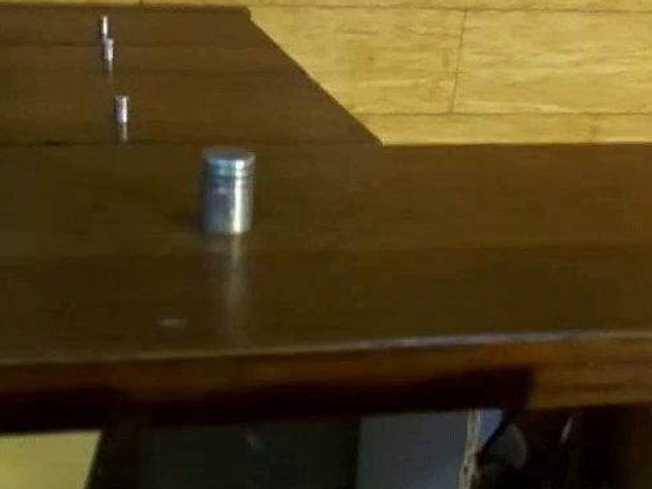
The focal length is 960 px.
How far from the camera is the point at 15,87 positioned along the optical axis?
75.0 centimetres

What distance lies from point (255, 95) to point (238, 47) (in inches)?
7.65

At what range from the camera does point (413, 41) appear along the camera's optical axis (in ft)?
4.102

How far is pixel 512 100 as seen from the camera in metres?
1.309

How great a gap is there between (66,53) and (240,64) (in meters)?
0.162

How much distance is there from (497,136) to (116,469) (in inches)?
48.64

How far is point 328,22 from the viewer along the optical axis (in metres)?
1.217

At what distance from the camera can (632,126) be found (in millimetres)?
1366

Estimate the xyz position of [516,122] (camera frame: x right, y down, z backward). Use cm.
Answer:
(24.8, -15.9, -132.4)

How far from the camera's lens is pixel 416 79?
4.161ft

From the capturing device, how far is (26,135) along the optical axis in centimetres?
62.8

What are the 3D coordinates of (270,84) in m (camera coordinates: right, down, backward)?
(-0.047, -0.130, -0.804)

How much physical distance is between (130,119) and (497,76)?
2.370 ft

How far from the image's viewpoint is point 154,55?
0.883 meters

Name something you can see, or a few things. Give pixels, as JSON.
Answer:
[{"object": "drawer", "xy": [305, 378]}]
